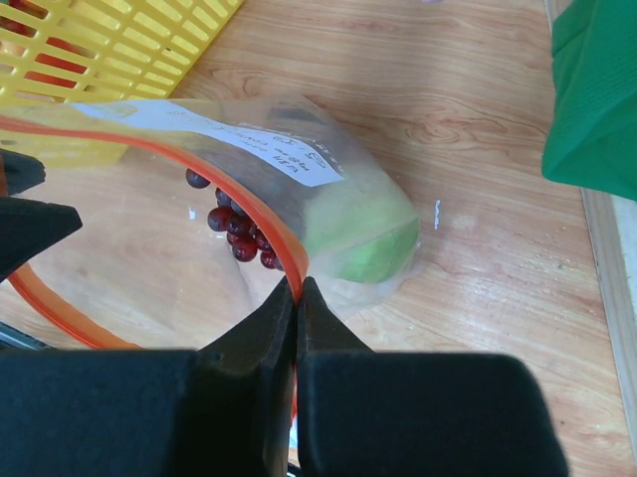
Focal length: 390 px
Prompt: what is distance between the spot at x=443, y=348 and the spot at x=431, y=283
I need it in inches.
Response: 2.4 inches.

Prompt: what is distance between the spot at x=437, y=59 and the spot at x=52, y=328
I need it in inches.
Response: 21.4 inches.

Prompt: what is distance between the spot at x=529, y=242 and the spot at x=17, y=95
I need it in inches.
Response: 16.1 inches.

Prompt: Depth reading at the spot at x=443, y=348, in inches?
Response: 13.8 inches.

Prompt: So how far away from us is the spot at x=52, y=328 in this picture, in inches?
Response: 19.4 inches.

Prompt: The spot at x=437, y=59 is it farther from camera than the spot at x=17, y=95? Return a boolean.
Response: True

